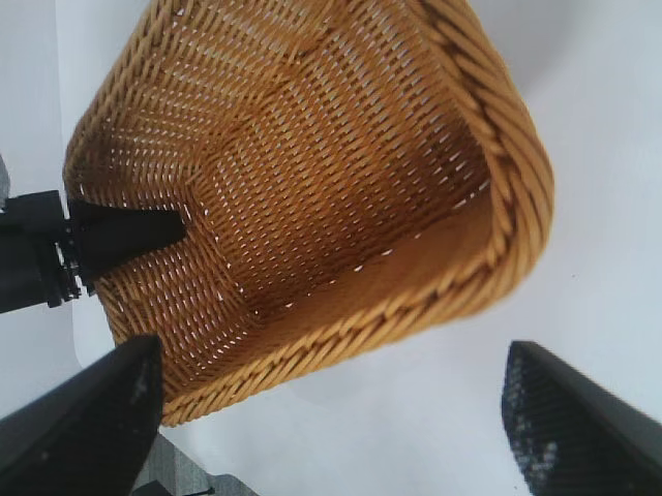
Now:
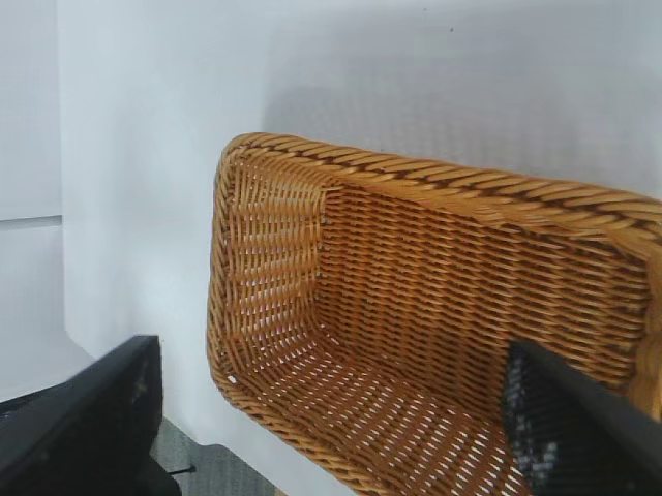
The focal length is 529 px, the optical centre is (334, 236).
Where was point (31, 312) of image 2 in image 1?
[35, 344]
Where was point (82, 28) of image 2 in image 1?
[77, 61]
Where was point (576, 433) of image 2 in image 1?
on the gripper
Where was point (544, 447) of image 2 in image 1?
on the gripper
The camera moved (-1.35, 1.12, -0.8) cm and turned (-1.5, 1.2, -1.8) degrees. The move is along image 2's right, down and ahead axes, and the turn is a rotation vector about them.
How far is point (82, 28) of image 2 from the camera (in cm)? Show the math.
In image 1: (77, 61)
Lens distortion: small
Without the rotation = (77, 61) rotated by (1.5, -1.2, 1.8) degrees = (67, 35)
Parallax in x = 67 - 82 = -15 px
Pixels from centre = 67 - 334 = -267 px
Depth = (focal length × move right - pixels from centre × move ahead) / parallax = (529 × (-1.35) - (-267) × (-0.8)) / (-15) = (-714.15 - 213.6) / (-15) = -927.75 / (-15) = 61.9 cm
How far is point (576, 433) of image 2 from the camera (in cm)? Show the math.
In image 1: it moves with the camera, so can't triangulate
Depth by eye ≈ 9.1 cm
